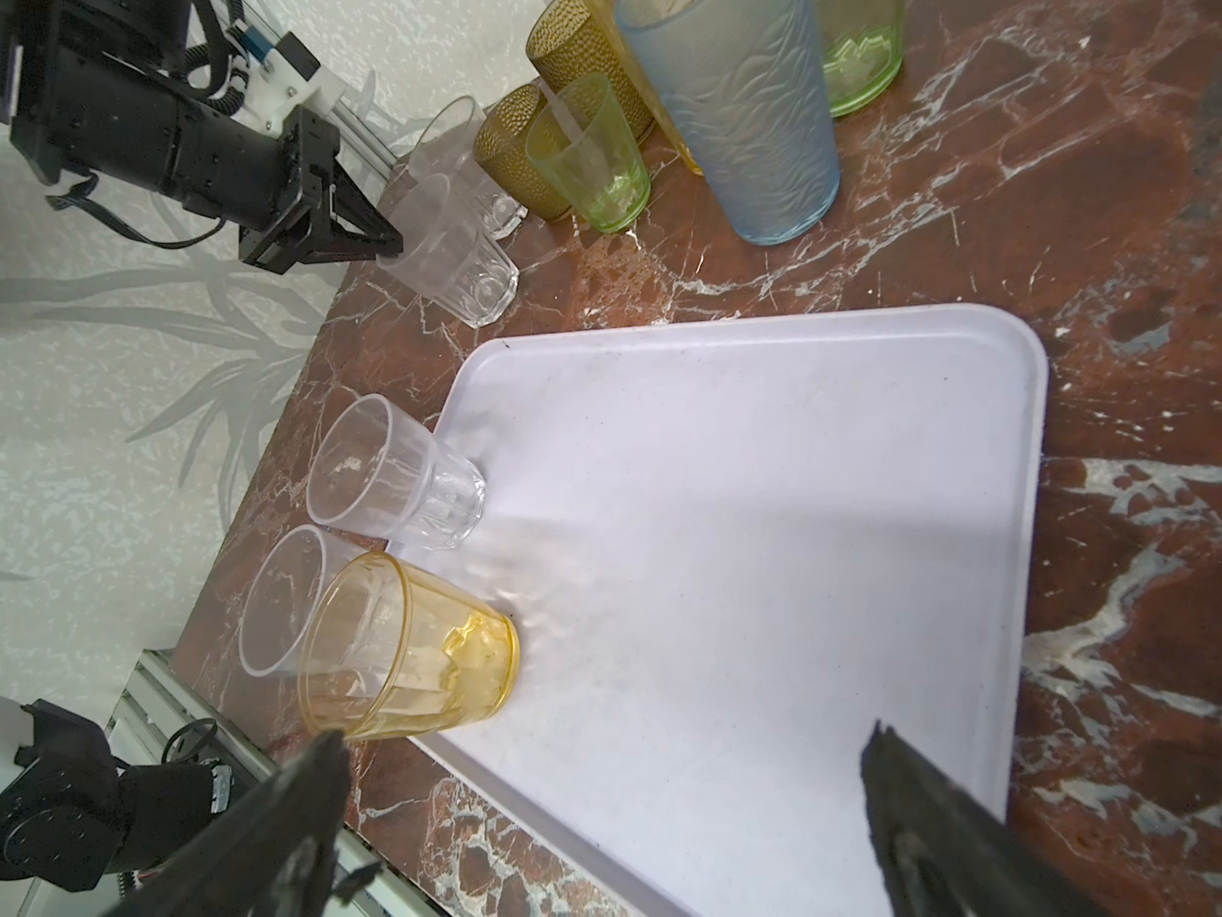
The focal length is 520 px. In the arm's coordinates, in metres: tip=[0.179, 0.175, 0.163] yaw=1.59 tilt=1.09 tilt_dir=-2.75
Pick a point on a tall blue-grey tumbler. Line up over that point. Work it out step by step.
Tall blue-grey tumbler: at (728, 55)
Where the gripper would land: (811, 762)
Gap right in the picture ~ 0.043 m, ignoring height (the point only appears left of the landing spot because of the viewpoint)
Gap up in the picture ~ 0.254 m
Picture right, in the arm's axes = (cos(yaw), sin(yaw)) = (cos(1.59), sin(1.59)) = (-0.019, 1.000)
Picture up, in the arm's axes = (-sin(yaw), cos(yaw)) = (-1.000, -0.019)
Move = gap right * picture right + gap up * picture up = 0.043 * (-0.019, 1.000) + 0.254 * (-1.000, -0.019) = (-0.255, 0.038) m
Target = tip + move = (0.179, 0.175) + (-0.255, 0.038) = (-0.076, 0.213) m
Distance to move = sqrt((-0.255)**2 + 0.038**2) = 0.258 m
Already lined up (within 0.02 m)? 0.258 >= 0.02, so no
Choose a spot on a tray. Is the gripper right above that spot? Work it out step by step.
Tray: at (748, 545)
Where the gripper would land: (811, 762)
Gap right in the picture ~ -0.012 m
Gap up in the picture ~ 0.087 m
Picture right, in the arm's axes = (cos(yaw), sin(yaw)) = (cos(1.59), sin(1.59)) = (-0.019, 1.000)
Picture up, in the arm's axes = (-sin(yaw), cos(yaw)) = (-1.000, -0.019)
Move = gap right * picture right + gap up * picture up = -0.012 * (-0.019, 1.000) + 0.087 * (-1.000, -0.019) = (-0.087, -0.014) m
Target = tip + move = (0.179, 0.175) + (-0.087, -0.014) = (0.092, 0.161) m
Distance to move = sqrt((-0.087)**2 + (-0.014)**2) = 0.088 m
Lined up (within 0.02 m)? 0.088 >= 0.02, so no
